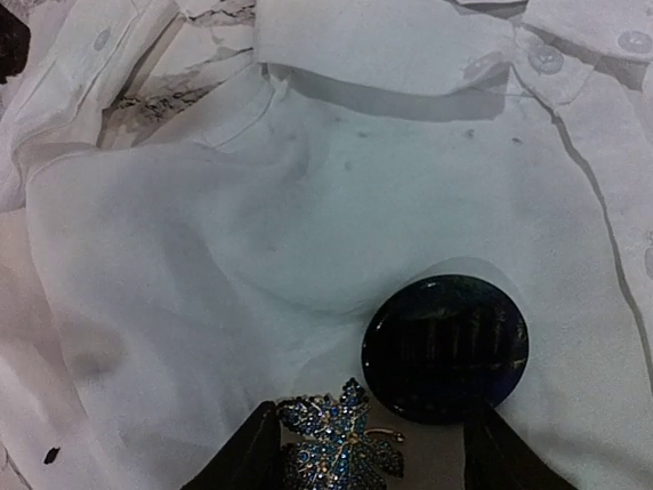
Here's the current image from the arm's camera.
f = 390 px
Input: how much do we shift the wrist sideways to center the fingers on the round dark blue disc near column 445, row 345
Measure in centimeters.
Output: 1.8 cm to the right, roughly.
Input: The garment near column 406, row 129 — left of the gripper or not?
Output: No.
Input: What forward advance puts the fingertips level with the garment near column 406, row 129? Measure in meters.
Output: The garment near column 406, row 129: 0.051 m.
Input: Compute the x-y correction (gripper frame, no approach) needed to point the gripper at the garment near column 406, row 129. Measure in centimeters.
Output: It's 1.1 cm to the right and 6.3 cm up in the gripper's frame.
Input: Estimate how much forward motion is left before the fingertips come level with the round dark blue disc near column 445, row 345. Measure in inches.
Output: 0.3 in forward.
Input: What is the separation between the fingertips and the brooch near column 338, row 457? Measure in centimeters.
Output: About 1.6 cm from the brooch near column 338, row 457.
